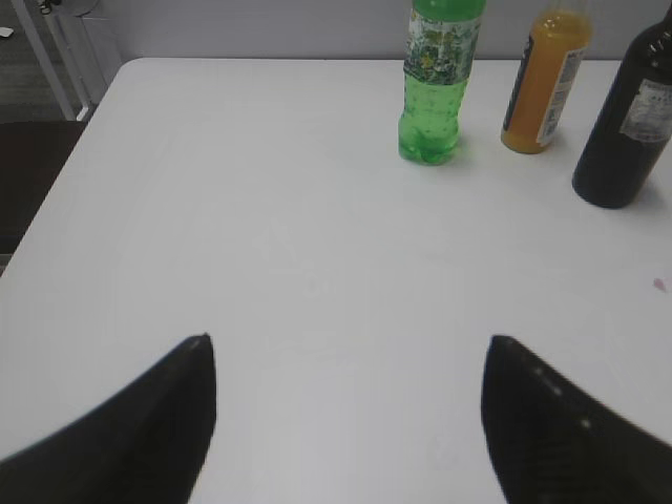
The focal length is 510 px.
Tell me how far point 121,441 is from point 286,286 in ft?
1.018

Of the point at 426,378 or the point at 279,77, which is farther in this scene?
the point at 279,77

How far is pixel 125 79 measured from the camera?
580mm

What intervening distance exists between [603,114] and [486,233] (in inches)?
5.07

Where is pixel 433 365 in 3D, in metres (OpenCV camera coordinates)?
(0.062, 0.085, 0.341)

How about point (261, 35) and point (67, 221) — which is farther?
point (261, 35)

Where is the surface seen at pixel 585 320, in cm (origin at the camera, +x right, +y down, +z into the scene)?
(17.3, 5.9, 36.6)

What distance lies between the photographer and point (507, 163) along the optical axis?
19.07 inches

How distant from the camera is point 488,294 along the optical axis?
0.381 metres

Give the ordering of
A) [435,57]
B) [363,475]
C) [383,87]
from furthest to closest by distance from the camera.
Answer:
1. [383,87]
2. [435,57]
3. [363,475]

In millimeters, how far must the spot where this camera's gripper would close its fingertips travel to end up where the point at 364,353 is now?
232

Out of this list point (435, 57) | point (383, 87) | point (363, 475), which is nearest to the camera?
point (363, 475)

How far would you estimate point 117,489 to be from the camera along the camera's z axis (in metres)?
0.072

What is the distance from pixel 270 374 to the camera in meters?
0.336

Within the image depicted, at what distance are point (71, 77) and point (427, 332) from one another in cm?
124.2

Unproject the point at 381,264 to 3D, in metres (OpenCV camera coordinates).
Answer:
(0.033, 0.021, 0.400)

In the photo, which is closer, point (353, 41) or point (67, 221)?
point (67, 221)

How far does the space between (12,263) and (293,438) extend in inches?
10.31

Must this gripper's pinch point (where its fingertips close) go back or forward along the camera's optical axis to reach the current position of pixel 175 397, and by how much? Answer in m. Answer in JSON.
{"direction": "back", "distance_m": 0.026}

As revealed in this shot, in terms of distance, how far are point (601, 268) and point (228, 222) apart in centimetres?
29.8

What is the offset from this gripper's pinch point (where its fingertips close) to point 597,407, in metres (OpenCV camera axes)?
(0.041, -0.004, -0.034)

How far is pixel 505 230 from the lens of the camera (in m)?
0.425

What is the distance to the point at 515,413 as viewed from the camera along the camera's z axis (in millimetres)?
100

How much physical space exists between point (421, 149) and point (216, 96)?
0.775ft

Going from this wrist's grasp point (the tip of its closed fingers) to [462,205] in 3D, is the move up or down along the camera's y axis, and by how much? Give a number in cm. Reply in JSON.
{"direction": "up", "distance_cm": 6.0}

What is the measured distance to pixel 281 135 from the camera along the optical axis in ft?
1.678

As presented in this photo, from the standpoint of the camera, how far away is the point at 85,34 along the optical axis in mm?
1199
